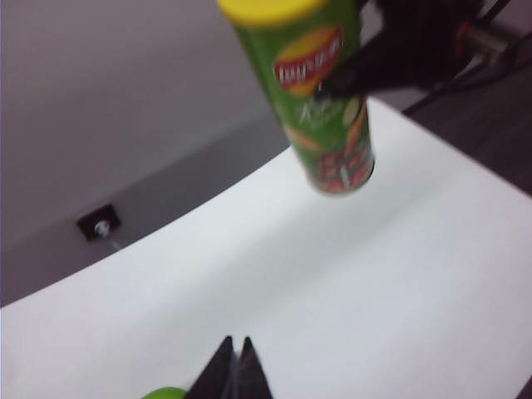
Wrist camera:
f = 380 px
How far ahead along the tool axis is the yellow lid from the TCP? 0.148 meters
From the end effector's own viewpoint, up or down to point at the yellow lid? up
